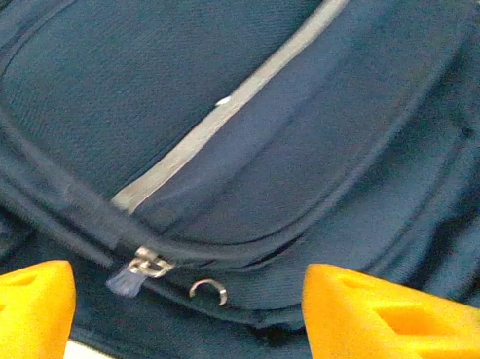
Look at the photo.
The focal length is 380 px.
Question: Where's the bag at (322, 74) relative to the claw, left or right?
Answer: Right, I think.

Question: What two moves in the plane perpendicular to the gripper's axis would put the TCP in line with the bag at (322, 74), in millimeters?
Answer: Move 65 mm right and 20 mm up.

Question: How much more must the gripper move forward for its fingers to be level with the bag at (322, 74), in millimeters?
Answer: Around 114 mm forward.

